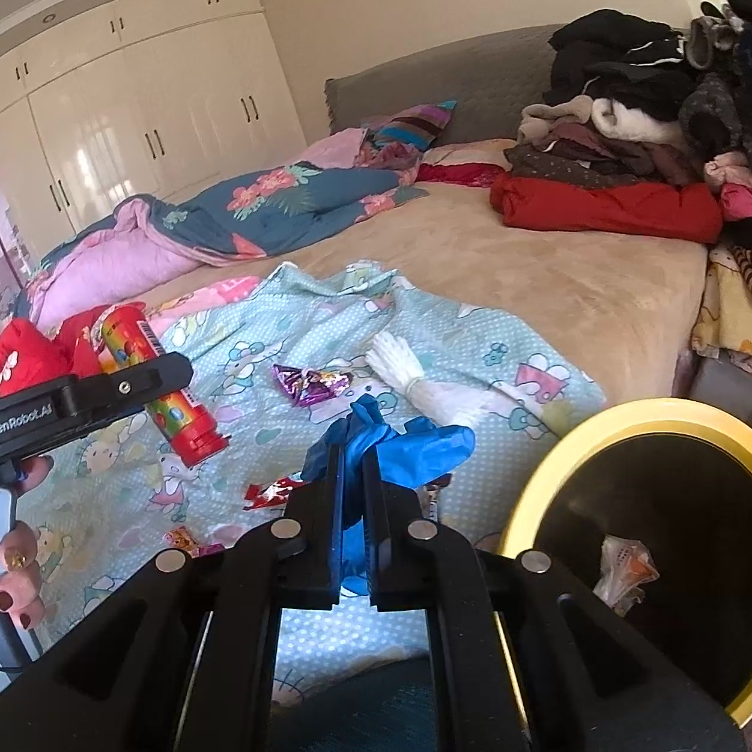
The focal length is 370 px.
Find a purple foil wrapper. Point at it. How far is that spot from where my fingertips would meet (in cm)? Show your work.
Where the fingertips would meet: pixel (355, 467), depth ≈ 12.9 cm
Purple foil wrapper: pixel (310, 383), depth ≈ 37.9 cm
Forward = object depth - fingertip depth = 37.9 - 12.9 = 25.0 cm
Right of the fingertips ≈ -4.4 cm
Down from the fingertips ≈ -1.8 cm
Distance = √(forward² + right² + down²) = √(25.0² + (-4.4)² + (-1.8)²) = 25.4 cm
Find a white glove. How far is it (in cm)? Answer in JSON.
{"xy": [415, 380], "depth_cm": 33.5}
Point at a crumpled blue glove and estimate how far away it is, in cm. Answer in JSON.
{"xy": [403, 446], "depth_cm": 13.1}
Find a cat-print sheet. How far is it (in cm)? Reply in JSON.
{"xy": [259, 344], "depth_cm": 51.2}
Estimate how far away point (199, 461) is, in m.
0.167
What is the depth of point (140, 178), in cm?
212.0
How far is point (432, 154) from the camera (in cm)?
134.4
